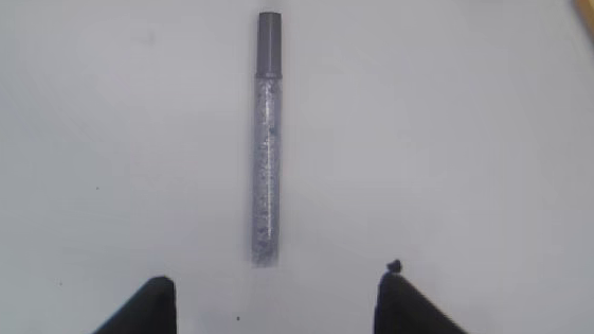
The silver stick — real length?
0.128 m
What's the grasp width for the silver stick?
0.014 m
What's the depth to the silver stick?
0.263 m
